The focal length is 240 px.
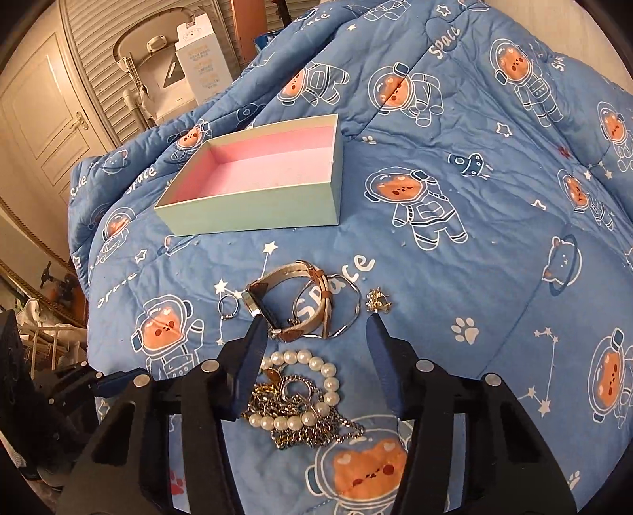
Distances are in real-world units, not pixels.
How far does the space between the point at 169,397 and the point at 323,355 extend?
0.11 m

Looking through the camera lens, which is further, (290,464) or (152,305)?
(152,305)

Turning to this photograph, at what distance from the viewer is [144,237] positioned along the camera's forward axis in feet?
0.88

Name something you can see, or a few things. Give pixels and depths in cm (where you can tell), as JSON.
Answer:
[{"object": "pearl bracelet", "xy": [297, 392]}, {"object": "white carton", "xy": [202, 60], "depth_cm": 42.1}, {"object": "box", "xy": [257, 186]}, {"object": "door", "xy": [44, 119]}, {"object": "watch", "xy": [289, 309], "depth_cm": 17.8}, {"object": "white seat", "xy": [158, 52]}]

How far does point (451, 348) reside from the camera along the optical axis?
13.7 cm

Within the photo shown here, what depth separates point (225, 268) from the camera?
0.695 feet

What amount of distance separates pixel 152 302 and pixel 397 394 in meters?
0.23

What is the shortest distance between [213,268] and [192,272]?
26 mm

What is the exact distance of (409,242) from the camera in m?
0.19

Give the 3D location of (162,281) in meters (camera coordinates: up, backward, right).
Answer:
(-0.027, -0.218, -0.160)

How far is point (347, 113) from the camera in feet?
0.98

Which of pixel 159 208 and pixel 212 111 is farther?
pixel 212 111

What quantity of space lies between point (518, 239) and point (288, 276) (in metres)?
0.21

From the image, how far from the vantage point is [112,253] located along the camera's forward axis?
260 millimetres

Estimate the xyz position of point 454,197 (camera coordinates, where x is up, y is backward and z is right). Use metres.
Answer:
(0.058, -0.211, 0.138)

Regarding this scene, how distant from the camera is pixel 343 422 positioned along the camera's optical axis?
0.404 ft

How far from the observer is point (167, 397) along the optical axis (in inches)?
2.45

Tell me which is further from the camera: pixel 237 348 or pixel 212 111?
pixel 212 111
